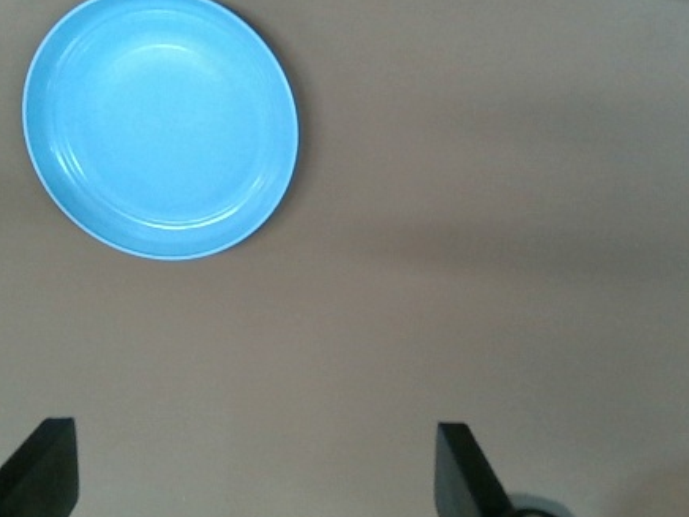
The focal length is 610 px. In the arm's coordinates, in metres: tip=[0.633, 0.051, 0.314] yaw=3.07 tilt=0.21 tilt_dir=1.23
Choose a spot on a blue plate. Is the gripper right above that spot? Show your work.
Blue plate: pixel (161, 122)
Spot straight below the gripper: (307, 160)
Gap right in the picture ≈ -0.107 m
Gap up in the picture ≈ 0.030 m
Picture right, in the arm's axes = (cos(yaw), sin(yaw)) = (cos(3.07), sin(3.07)) = (-0.997, 0.072)
Picture up, in the arm's axes = (-sin(yaw), cos(yaw)) = (-0.072, -0.997)
Move = gap right × picture right + gap up × picture up = -0.107 × (-0.997, 0.072) + 0.030 × (-0.072, -0.997) = (0.105, -0.038) m
Target = tip + move = (0.633, 0.051) + (0.105, -0.038) = (0.738, 0.013) m
Length of the move = √(0.105² + (-0.038)²) = 0.112 m
Lined up (within 0.02 m)? 0.112 ≥ 0.02, so no
